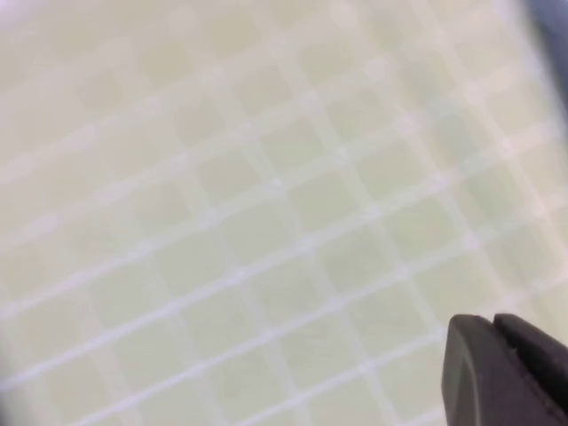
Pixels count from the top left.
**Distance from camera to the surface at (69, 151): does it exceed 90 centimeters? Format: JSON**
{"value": false}

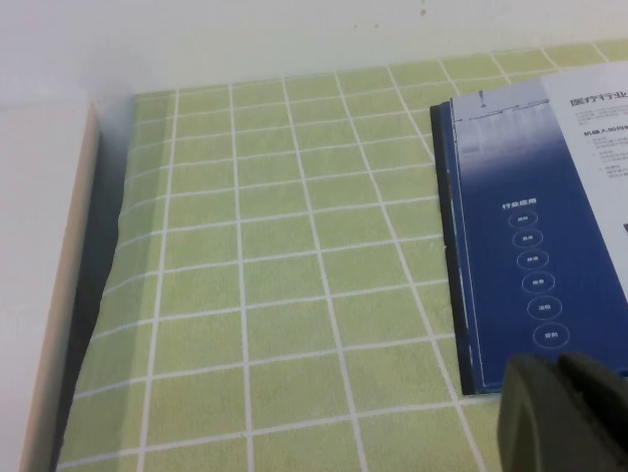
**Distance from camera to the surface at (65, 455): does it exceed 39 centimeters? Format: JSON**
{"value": false}

